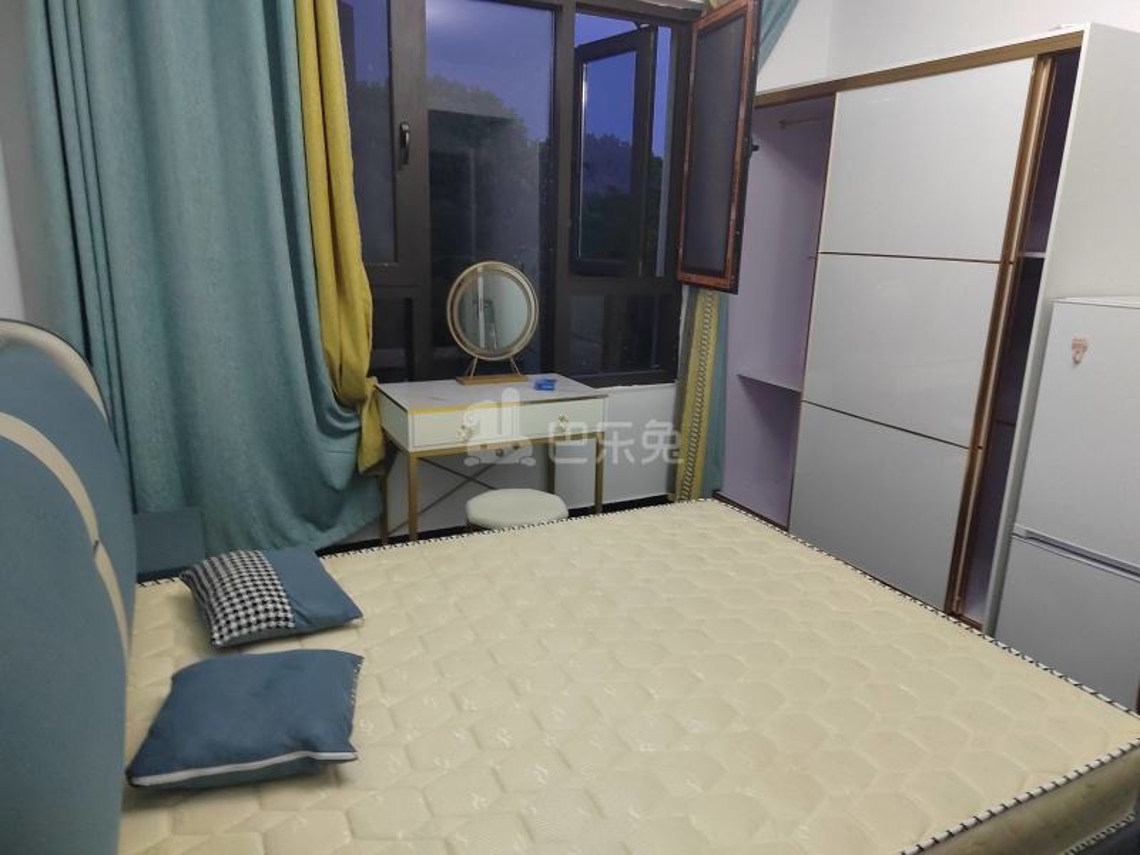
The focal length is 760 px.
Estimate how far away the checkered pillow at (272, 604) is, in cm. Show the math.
Edge pixels: (197, 612), (341, 585)
Actual size ≈ 36.7 cm
Size in pixels = √((341 − 197)² + (612 − 585)²) = 147 px
Distance from the camera = focal length × actual size / size in pixels = 760 × 36.7 / 147 = 189.7 cm
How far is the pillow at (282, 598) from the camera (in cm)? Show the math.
Edge pixels: (183, 575), (361, 616)
Actual size ≈ 46.2 cm
Size in pixels = √((361 − 183)² + (616 − 575)²) = 183 px
Distance from the camera = focal length × actual size / size in pixels = 760 × 46.2 / 183 = 191.9 cm
